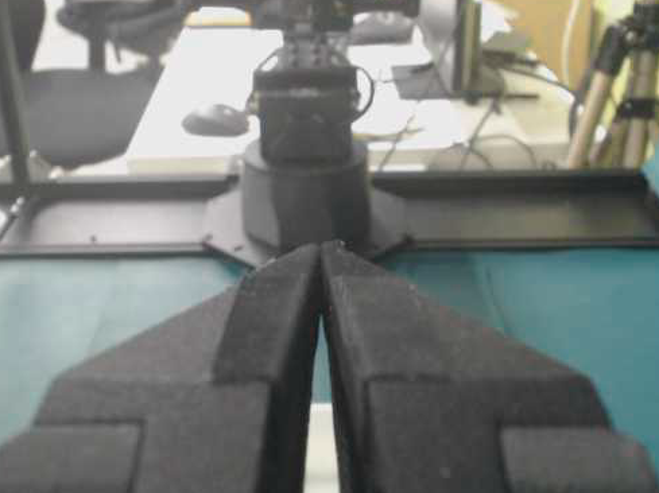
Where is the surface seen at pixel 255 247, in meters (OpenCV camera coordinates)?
(-0.072, 0.001, 0.847)

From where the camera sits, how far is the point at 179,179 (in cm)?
100.4

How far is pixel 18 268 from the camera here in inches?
32.94

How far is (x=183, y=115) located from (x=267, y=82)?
0.69 m

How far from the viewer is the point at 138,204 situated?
976mm

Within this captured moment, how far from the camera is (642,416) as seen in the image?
64.9 centimetres

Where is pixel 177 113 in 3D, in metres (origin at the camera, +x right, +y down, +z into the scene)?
(-0.255, -0.223, 1.463)

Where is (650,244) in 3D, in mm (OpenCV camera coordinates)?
(321, -2, 884)

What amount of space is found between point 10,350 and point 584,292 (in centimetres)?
50.7

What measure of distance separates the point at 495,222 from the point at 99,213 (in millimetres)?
429

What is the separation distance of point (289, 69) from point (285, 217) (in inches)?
5.62

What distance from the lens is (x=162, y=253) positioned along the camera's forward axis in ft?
2.82

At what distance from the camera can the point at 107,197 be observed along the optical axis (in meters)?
1.00

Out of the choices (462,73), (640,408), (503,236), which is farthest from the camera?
(462,73)

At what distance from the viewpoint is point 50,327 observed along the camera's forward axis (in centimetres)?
74.8

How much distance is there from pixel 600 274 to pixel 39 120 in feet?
4.98

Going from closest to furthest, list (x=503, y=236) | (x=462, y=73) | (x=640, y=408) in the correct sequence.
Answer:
1. (x=640, y=408)
2. (x=503, y=236)
3. (x=462, y=73)

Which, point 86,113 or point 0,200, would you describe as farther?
point 86,113

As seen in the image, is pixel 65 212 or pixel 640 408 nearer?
pixel 640 408

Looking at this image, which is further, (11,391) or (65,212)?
(65,212)

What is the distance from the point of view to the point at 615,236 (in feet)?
2.94

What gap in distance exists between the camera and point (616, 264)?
0.85 meters

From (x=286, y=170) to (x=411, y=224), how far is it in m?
0.17
